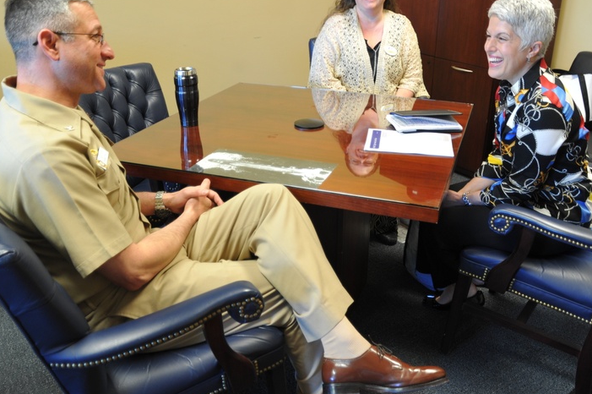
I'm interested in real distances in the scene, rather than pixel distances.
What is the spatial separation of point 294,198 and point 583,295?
3.00ft

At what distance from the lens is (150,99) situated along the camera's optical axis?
2334 mm

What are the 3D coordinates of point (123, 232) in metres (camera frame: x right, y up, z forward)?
(-0.40, -0.08, 1.21)

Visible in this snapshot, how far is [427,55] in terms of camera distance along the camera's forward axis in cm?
345

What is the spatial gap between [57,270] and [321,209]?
0.91m

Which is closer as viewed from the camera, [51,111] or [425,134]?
[51,111]

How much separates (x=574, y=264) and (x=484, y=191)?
36cm

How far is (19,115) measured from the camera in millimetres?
1207

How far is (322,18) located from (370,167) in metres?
2.42

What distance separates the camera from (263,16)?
3385 millimetres

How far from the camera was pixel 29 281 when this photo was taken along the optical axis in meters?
0.99

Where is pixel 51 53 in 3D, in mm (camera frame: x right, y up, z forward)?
(-596, 351, 1288)

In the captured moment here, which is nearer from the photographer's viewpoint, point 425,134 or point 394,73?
point 425,134

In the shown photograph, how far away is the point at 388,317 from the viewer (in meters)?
2.08

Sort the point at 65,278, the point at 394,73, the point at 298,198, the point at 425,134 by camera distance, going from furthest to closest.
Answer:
the point at 394,73, the point at 425,134, the point at 298,198, the point at 65,278

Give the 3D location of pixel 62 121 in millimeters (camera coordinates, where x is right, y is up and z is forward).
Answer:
(-559, 182, 1264)

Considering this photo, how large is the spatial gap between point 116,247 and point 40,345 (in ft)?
0.80

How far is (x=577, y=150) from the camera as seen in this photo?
1583 millimetres

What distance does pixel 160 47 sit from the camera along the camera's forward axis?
3.04 metres

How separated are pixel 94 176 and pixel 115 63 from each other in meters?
1.92

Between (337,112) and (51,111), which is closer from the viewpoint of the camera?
(51,111)

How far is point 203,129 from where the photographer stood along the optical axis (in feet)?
6.36

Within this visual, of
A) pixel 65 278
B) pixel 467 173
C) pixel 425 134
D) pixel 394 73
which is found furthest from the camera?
pixel 467 173
